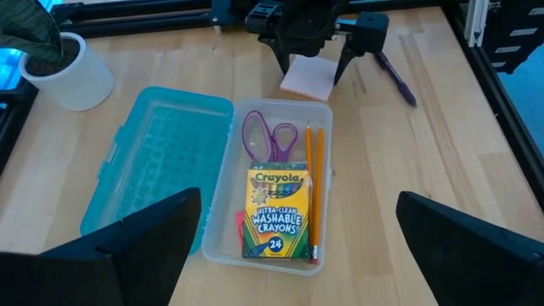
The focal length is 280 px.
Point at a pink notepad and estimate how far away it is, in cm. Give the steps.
Pixel: (308, 80)
Edges: (288, 70), (332, 82)
Size in pixels = sqrt((332 - 288)^2 + (82 - 70)^2) = 46 px
Real size: about 7.3 cm
Distance = focal length * real size / size in pixels = 280 * 7.3 / 46 = 44.4 cm
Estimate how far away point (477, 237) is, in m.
0.068
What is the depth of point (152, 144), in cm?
38.1
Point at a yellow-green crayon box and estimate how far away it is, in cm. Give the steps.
Pixel: (276, 237)
Edges: (276, 170), (276, 257)
Size in pixels = 257 - 170 = 87 px
Real size: about 9.5 cm
Distance = focal length * real size / size in pixels = 280 * 9.5 / 87 = 30.6 cm
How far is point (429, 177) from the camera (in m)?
0.346
